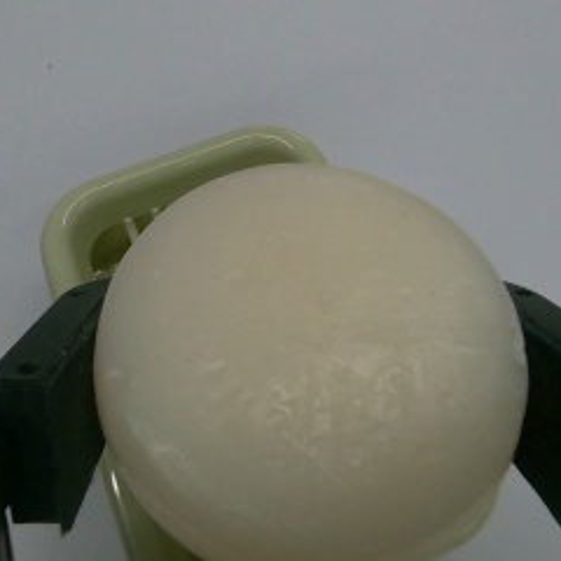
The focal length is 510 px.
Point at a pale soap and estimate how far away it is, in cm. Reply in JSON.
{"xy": [309, 361], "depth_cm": 6.7}
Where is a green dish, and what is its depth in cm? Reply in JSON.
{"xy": [94, 216], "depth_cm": 14.6}
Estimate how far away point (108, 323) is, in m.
0.077
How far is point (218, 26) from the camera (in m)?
0.218
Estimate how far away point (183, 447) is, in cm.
6.5
